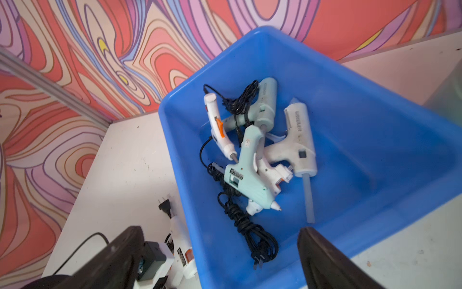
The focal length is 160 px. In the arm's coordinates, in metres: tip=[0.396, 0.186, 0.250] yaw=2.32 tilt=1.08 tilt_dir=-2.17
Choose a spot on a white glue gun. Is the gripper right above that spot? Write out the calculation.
White glue gun: pixel (225, 145)
Where the gripper would land: (273, 250)
Gap right in the picture: about -0.065 m
Gap up in the picture: about 0.174 m
Picture right, in the arm's axes = (cos(yaw), sin(yaw)) = (cos(2.32), sin(2.32)) = (-0.681, 0.732)
Picture up, in the arm's axes = (-sin(yaw), cos(yaw)) = (-0.732, -0.681)
Move = gap right * picture right + gap up * picture up = -0.065 * (-0.681, 0.732) + 0.174 * (-0.732, -0.681) = (-0.083, -0.166) m
New position = tip + move = (0.396, 0.186) + (-0.083, -0.166) = (0.313, 0.020) m
Distance to move = sqrt((-0.083)^2 + (-0.166)^2) = 0.186 m
Lined up (within 0.02 m)? 0.186 >= 0.02, so no
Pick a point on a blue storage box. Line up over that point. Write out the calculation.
Blue storage box: pixel (388, 149)
Where the gripper would land: (273, 250)
Gap right in the picture: about 0.177 m
Gap up in the picture: about 0.106 m
Picture right, in the arm's axes = (cos(yaw), sin(yaw)) = (cos(2.32), sin(2.32)) = (-0.681, 0.732)
Picture up, in the arm's axes = (-sin(yaw), cos(yaw)) = (-0.732, -0.681)
Move = gap right * picture right + gap up * picture up = 0.177 * (-0.681, 0.732) + 0.106 * (-0.732, -0.681) = (-0.198, 0.057) m
New position = tip + move = (0.396, 0.186) + (-0.198, 0.057) = (0.198, 0.243) m
Distance to move = sqrt((-0.198)^2 + 0.057^2) = 0.206 m
Lined up to begin with (within 0.02 m)? 0.206 >= 0.02, so no
